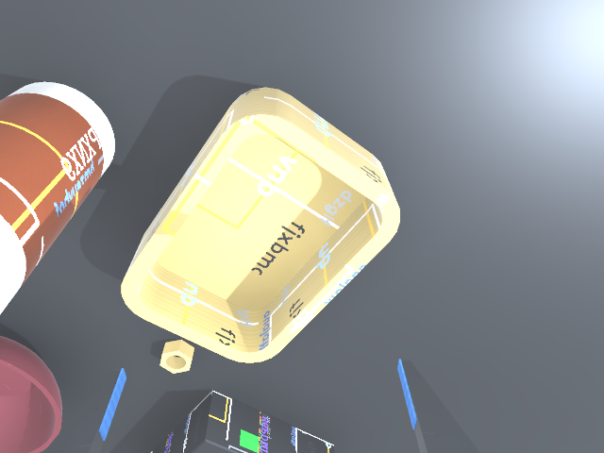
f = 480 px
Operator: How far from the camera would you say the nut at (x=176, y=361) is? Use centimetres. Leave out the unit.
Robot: 26.5
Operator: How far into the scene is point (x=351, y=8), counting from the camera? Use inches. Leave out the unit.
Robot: 6.9
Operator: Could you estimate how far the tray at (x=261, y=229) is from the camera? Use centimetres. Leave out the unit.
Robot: 22.1
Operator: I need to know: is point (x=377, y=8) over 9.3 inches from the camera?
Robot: no
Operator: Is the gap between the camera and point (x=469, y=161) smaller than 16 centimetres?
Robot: no
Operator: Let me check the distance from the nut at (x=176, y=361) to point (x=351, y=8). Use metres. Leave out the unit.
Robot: 0.200
